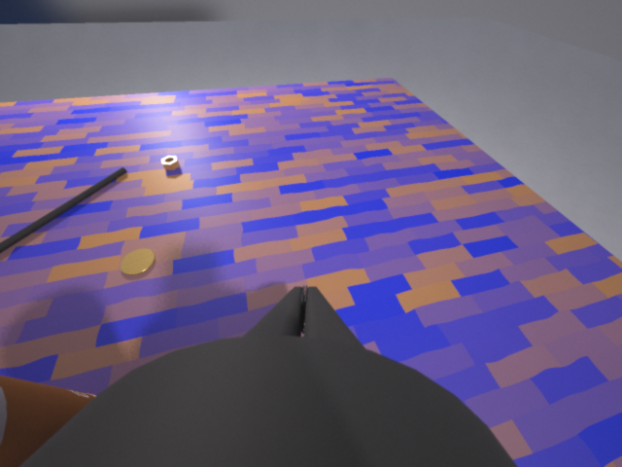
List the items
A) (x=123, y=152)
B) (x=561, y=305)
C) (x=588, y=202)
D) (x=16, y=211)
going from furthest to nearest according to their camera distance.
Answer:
(x=588, y=202), (x=123, y=152), (x=16, y=211), (x=561, y=305)

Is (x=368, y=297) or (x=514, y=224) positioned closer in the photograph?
(x=368, y=297)

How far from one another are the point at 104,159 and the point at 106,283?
0.187 metres

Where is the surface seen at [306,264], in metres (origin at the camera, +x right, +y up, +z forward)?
(-0.004, -0.026, 0.213)

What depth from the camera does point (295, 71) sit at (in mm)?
2294

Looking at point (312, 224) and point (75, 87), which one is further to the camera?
point (75, 87)

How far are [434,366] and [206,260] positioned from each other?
7.48 inches

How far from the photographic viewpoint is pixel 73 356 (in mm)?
161

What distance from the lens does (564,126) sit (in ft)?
5.804

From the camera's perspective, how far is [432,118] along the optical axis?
1.299 ft

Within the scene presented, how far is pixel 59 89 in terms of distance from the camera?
6.177 ft

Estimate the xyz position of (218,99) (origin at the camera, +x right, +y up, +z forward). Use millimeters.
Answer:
(-155, 222, 412)

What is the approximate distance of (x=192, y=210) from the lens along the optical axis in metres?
0.248

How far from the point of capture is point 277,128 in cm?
35.7

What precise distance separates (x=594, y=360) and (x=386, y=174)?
22.8 cm

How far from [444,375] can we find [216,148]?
0.332 metres

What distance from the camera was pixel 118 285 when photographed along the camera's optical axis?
0.637 feet
